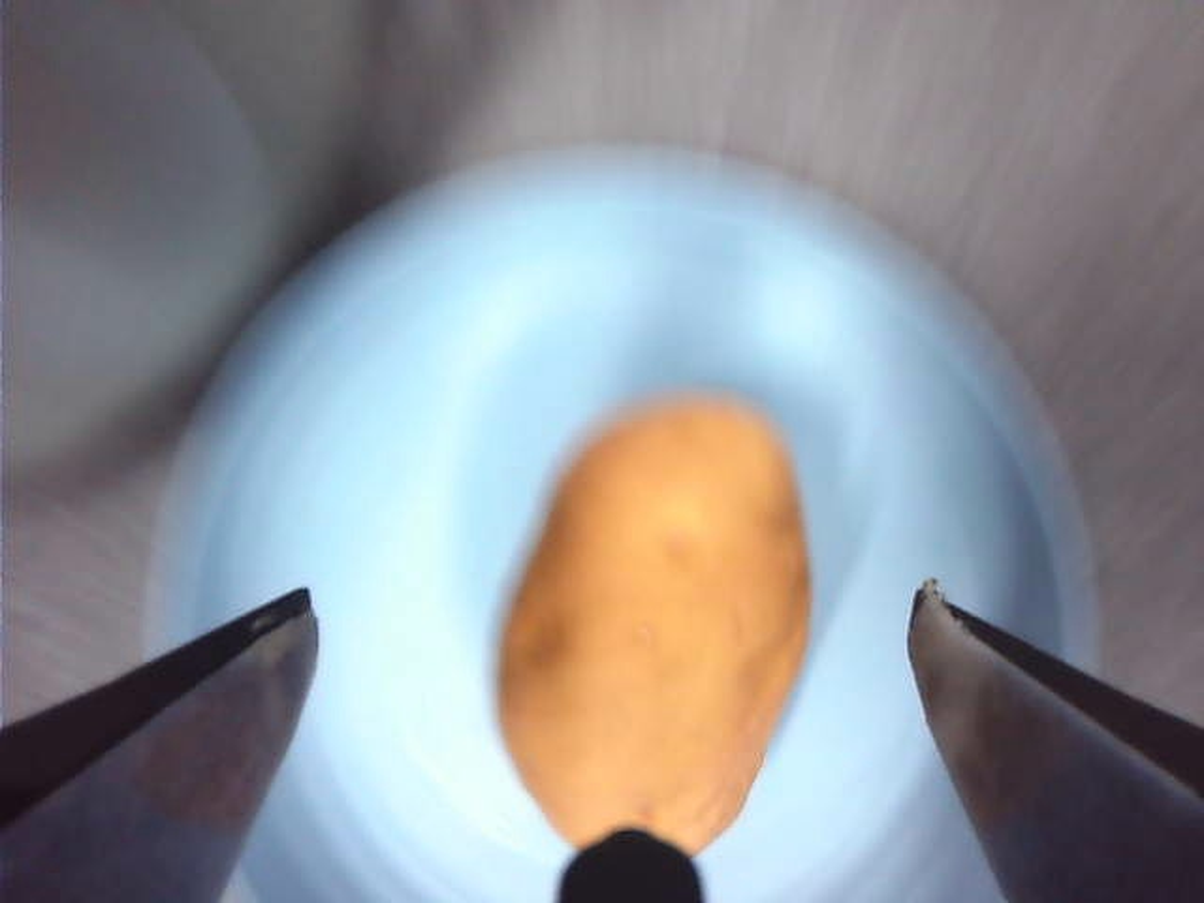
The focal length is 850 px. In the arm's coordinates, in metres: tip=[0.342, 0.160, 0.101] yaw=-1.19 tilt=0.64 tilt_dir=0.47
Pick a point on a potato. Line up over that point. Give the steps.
Potato: pixel (657, 621)
Spot straight below the gripper: (624, 623)
Gap right in the picture: about 0.005 m
Gap up in the picture: about 0.000 m
Picture right, in the arm's axes = (cos(yaw), sin(yaw)) = (cos(-1.19), sin(-1.19)) = (0.372, -0.928)
Picture up, in the arm's axes = (-sin(yaw), cos(yaw)) = (0.928, 0.372)
Move = gap right * picture right + gap up * picture up = 0.005 * (0.372, -0.928) + 0.000 * (0.928, 0.372) = (0.002, -0.005) m
New position = tip + move = (0.342, 0.160) + (0.002, -0.005) = (0.344, 0.155) m
Length of the move = sqrt(0.002^2 + (-0.005)^2) = 0.005 m
Lined up before the move (within 0.02 m)? 0.005 < 0.02, so yes
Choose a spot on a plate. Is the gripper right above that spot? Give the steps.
Plate: pixel (375, 471)
Spot straight below the gripper: (624, 623)
Gap right in the picture: about -0.068 m
Gap up in the picture: about 0.041 m
Picture right, in the arm's axes = (cos(yaw), sin(yaw)) = (cos(-1.19), sin(-1.19)) = (0.372, -0.928)
Picture up, in the arm's axes = (-sin(yaw), cos(yaw)) = (0.928, 0.372)
Move = gap right * picture right + gap up * picture up = -0.068 * (0.372, -0.928) + 0.041 * (0.928, 0.372) = (0.013, 0.078) m
New position = tip + move = (0.342, 0.160) + (0.013, 0.078) = (0.355, 0.238) m
Length of the move = sqrt(0.013^2 + 0.078^2) = 0.079 m
Lined up (within 0.02 m)? 0.079 >= 0.02, so no
